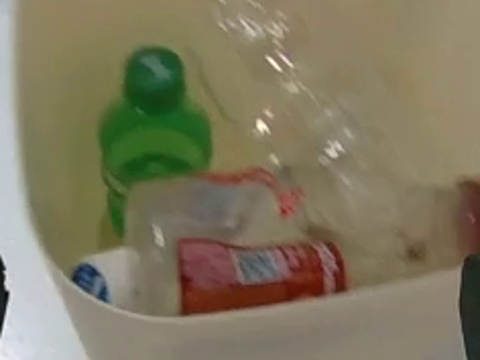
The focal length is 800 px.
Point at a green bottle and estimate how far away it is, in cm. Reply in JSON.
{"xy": [151, 123], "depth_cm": 40.7}
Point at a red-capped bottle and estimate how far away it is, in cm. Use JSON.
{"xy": [263, 271], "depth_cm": 25.5}
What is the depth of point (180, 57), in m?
0.399
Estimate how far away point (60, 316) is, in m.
0.491
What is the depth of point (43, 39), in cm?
32.5
